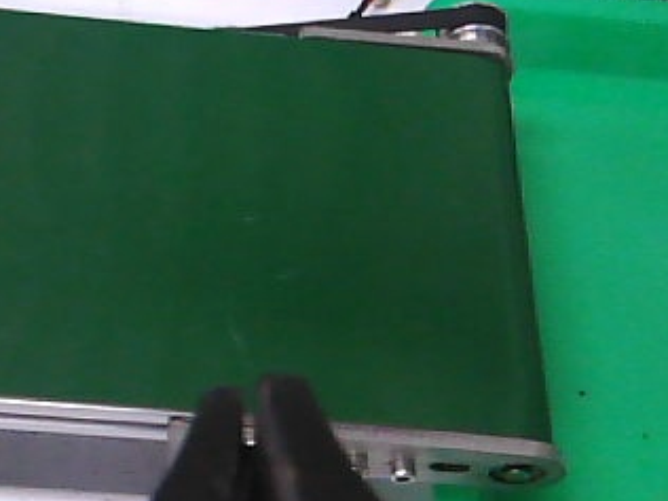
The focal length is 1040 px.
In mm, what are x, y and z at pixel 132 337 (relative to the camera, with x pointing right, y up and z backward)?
(-59, -25, -300)

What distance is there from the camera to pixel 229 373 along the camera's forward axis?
30.0cm

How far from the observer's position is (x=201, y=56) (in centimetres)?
36.0

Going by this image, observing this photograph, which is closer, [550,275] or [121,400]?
[121,400]

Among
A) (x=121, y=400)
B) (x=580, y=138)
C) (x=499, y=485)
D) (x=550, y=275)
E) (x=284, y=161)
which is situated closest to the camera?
(x=121, y=400)

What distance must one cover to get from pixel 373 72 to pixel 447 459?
13.9 cm

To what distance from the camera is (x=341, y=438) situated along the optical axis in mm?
294

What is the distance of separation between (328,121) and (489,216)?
0.062m

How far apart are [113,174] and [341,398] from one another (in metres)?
0.102

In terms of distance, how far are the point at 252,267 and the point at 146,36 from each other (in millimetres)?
100

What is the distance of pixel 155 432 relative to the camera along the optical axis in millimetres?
293

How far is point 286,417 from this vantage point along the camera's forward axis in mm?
102

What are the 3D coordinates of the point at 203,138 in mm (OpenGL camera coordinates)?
(-43, 37, -342)

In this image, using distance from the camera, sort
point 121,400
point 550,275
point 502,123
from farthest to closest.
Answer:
point 550,275 → point 502,123 → point 121,400

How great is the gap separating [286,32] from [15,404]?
17.3cm

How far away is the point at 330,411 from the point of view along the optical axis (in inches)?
11.74

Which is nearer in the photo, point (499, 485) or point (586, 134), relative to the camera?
point (499, 485)

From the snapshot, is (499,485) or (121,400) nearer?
(121,400)

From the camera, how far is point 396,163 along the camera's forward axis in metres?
0.348

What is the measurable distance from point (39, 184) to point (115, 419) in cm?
8.2

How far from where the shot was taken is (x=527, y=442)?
0.301m

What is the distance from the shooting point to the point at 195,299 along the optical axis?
1.016 ft

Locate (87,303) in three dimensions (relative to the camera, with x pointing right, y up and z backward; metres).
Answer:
(-0.073, -0.016, -0.304)
